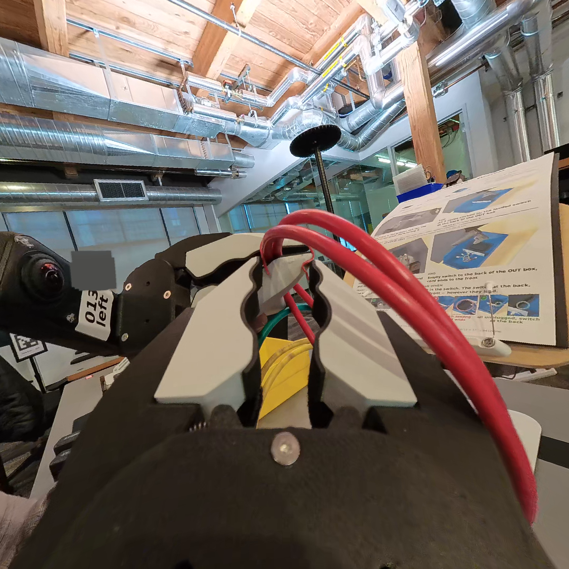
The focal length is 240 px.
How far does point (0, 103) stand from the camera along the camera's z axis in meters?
2.443

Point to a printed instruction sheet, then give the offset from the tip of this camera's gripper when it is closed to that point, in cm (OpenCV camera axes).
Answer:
(461,261), offset (27.0, -2.0, 21.2)

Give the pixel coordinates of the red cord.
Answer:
[400,277]

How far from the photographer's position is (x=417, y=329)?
0.060m

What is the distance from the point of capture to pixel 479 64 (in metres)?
2.837

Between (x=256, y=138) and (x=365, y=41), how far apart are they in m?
1.626

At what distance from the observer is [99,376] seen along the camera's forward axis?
138.9cm

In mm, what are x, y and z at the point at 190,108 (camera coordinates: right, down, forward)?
(-994, -1871, 2530)

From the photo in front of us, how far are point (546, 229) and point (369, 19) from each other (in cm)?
311.1

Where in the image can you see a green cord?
(277, 317)

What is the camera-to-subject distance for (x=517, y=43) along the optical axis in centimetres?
234.7

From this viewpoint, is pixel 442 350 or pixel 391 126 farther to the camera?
pixel 391 126

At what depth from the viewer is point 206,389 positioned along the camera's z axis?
0.065m

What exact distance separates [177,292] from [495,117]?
4740 millimetres

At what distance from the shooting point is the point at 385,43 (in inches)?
91.08

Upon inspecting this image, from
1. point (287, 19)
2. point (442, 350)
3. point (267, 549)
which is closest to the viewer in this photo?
point (267, 549)

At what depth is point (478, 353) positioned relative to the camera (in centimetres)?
28.7

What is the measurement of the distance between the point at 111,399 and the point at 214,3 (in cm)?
336.2

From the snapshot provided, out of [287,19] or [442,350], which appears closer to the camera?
[442,350]

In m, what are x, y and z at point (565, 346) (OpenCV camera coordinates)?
(0.284, 0.063, 0.241)
